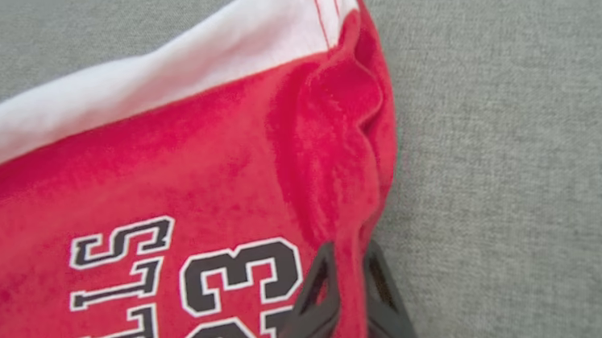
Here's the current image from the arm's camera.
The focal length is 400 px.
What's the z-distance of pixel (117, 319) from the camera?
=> 4.0 inches
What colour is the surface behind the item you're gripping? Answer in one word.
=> Grey
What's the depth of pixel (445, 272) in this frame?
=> 3.6 inches
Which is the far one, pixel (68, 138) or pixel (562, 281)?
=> pixel (68, 138)
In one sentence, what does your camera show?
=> A dark gripper is pinching the edge of a piece of fabric with a printed design and a contrasting band, against a plain, finely textured surface.
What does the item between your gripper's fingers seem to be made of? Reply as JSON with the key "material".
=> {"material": "fabric"}
